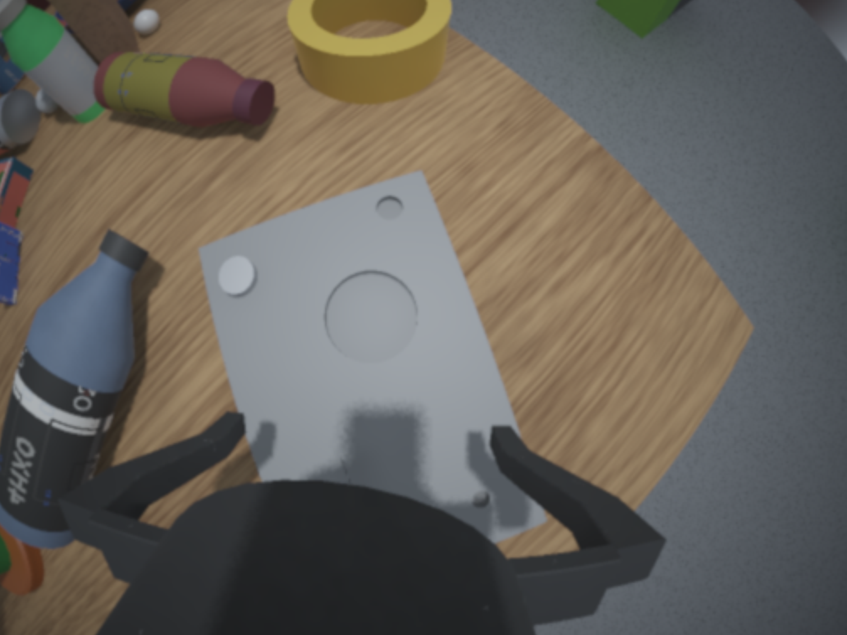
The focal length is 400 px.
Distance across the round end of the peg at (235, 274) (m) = 0.021
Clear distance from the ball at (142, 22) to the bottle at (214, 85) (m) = 0.057
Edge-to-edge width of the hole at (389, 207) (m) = 0.015
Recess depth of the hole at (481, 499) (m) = 0.010
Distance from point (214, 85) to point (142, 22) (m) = 0.175
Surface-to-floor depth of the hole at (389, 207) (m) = 0.005
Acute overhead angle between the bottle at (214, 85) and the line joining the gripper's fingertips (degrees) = 19
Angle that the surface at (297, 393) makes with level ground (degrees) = 0
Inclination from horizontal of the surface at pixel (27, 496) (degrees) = 31
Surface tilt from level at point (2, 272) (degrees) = 90
